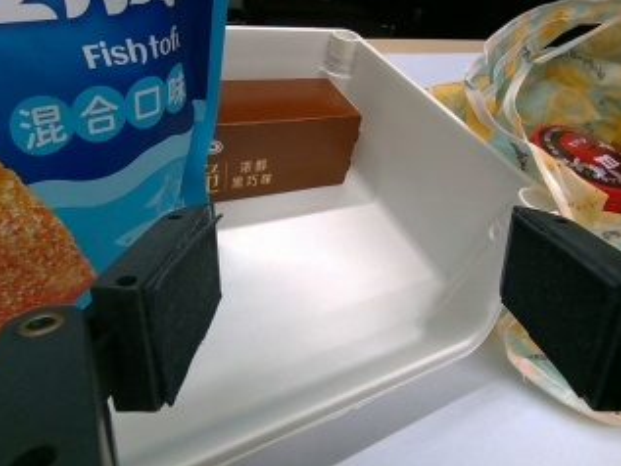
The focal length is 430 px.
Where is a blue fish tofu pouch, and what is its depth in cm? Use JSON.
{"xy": [67, 145], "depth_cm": 12.3}
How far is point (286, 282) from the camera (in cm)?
22.1
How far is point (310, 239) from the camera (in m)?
0.246
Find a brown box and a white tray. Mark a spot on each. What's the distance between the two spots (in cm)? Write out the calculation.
Brown box: at (283, 136), depth ≈ 23.9 cm
White tray: at (429, 165), depth ≈ 23.7 cm
Offset in the image plane ≈ 8.4 cm
Depth offset = 23.9 − 23.7 = 0.2 cm
Straight-line distance = √(offset in the image plane² + depth offset²) = √(8.4² + 0.2²) = 8.4 cm
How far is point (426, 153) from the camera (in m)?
0.239
